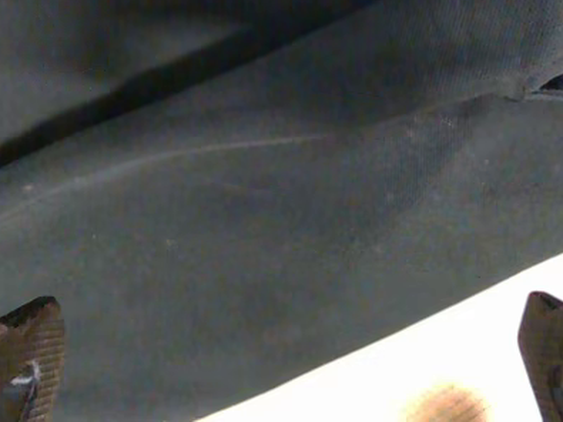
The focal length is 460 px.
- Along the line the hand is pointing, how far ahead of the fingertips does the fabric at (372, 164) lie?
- 7.3 cm
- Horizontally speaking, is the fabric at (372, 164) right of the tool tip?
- Yes
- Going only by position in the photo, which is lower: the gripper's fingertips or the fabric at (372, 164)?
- The gripper's fingertips
